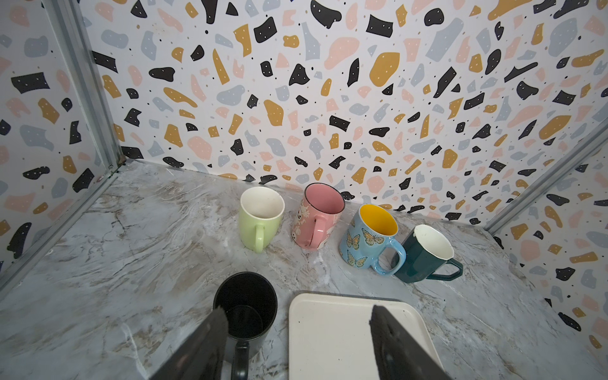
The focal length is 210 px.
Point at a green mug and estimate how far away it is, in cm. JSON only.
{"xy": [262, 203], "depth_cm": 43.5}
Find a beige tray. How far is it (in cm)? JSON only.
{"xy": [330, 335], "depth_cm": 36.1}
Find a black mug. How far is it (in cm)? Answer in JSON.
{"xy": [245, 296], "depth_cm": 33.0}
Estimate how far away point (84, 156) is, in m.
0.463
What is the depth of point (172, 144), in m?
0.533
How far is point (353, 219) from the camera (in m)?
0.445
